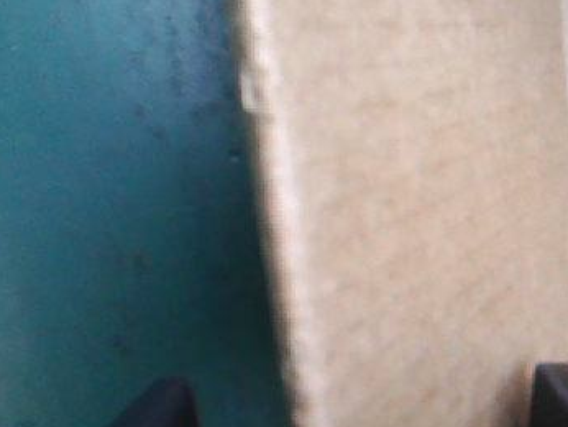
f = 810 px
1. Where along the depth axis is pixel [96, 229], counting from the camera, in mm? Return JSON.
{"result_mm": 184}
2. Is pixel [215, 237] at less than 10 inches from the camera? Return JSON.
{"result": true}
